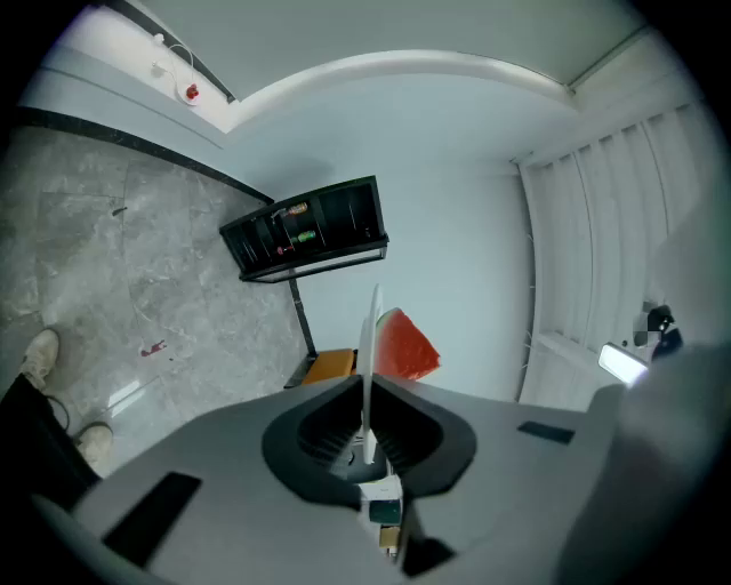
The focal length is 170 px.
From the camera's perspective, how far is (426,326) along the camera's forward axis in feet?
5.68

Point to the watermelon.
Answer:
(402, 346)

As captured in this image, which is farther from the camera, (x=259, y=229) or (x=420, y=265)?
(x=420, y=265)

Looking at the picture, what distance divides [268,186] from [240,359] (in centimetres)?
143.4

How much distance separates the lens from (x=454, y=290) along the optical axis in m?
1.61

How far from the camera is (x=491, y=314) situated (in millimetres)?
1601

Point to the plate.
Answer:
(370, 344)

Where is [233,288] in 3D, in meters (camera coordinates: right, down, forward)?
(-0.928, -0.025, 1.033)

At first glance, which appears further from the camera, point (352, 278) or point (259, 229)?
point (352, 278)

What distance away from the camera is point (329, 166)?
3.831 ft

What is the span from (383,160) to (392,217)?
20.19 inches

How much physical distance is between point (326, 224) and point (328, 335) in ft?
4.09

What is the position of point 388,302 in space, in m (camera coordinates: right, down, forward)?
(0.230, 0.103, 1.732)

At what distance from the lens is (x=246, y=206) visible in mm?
1140

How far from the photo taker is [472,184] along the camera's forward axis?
1.34 meters

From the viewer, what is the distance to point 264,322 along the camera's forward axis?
132.7 cm

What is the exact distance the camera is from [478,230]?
1441 millimetres

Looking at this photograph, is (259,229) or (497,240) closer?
(259,229)

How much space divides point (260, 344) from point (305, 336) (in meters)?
0.73
